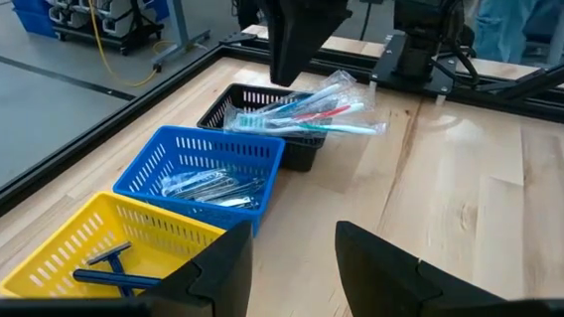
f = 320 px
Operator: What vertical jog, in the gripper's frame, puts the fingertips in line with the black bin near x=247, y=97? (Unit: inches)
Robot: 0.4 in up
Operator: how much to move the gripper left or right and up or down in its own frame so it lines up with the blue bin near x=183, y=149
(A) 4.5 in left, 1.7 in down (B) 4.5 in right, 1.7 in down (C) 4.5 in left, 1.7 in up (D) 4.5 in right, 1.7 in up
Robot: A
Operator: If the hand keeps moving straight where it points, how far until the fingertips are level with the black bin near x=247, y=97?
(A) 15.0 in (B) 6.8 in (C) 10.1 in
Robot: A
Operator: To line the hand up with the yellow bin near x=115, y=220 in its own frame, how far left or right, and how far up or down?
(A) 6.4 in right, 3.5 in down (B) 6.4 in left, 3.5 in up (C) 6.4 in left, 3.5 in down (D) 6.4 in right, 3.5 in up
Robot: C
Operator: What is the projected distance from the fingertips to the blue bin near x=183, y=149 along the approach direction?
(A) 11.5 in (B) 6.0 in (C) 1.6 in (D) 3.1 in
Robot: A
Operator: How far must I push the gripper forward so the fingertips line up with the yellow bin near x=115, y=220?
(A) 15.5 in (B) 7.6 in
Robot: B
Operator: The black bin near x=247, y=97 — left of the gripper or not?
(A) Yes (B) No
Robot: A
